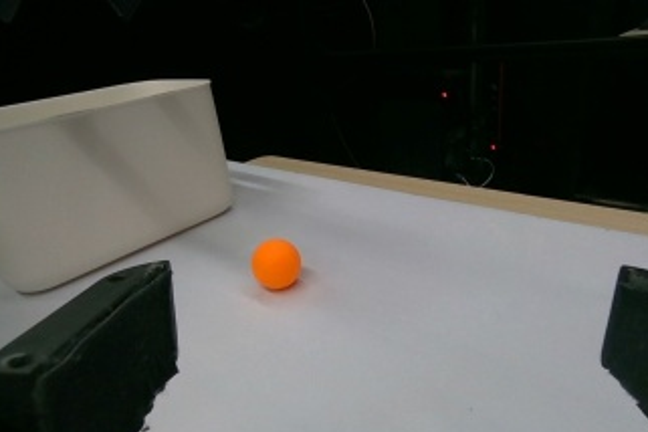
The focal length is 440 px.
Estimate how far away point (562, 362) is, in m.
0.257
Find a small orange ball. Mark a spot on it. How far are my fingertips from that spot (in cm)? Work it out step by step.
Where the fingertips would meet: pixel (379, 267), depth ≈ 11.2 cm
Small orange ball: pixel (275, 263), depth ≈ 33.8 cm
Ahead = object depth − fingertip depth = 33.8 − 11.2 = 22.6 cm
Right of the fingertips ≈ -6.2 cm
Down from the fingertips ≈ 1.0 cm
Total distance = √(ahead² + right² + down²) = √(22.6² + (-6.2)² + 1.0²) = 23.5 cm
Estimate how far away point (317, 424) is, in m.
0.236
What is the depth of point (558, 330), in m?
0.282
